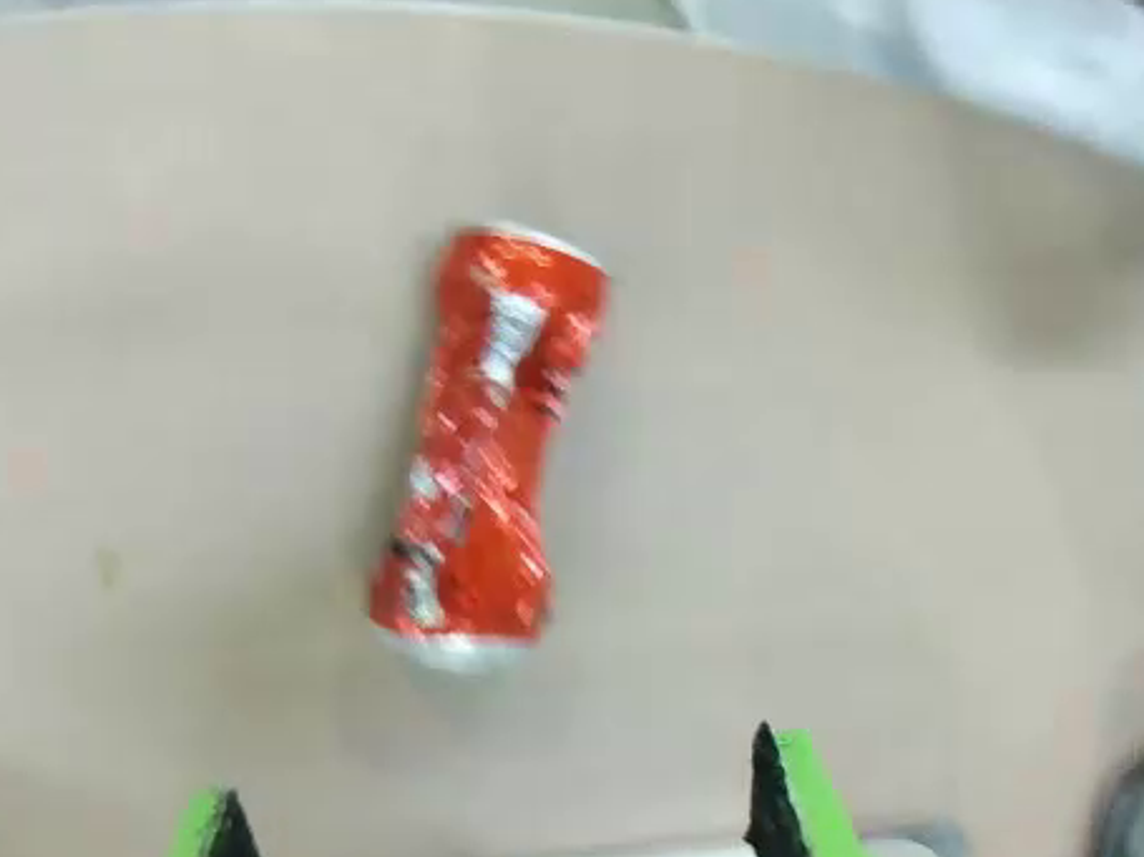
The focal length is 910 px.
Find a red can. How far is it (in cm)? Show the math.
Position in the image: (463, 576)
Endpoints: (446, 666), (535, 233)
Span in the image = sqrt((535 - 446)^2 + (666 - 233)^2) = 442 px
Real span ≈ 12.7 cm
Depth = focal length * real span / span in the image = 910 * 12.7 / 442 = 26.1 cm
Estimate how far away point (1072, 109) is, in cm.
33.5
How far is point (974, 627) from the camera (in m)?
0.339
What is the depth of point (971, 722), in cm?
34.3
